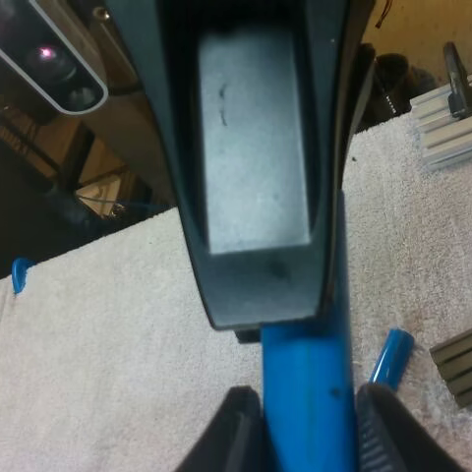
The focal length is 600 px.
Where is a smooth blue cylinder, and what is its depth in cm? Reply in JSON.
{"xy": [392, 361], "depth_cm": 40.4}
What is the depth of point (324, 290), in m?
0.106
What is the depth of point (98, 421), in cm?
53.1
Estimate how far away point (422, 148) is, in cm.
50.8
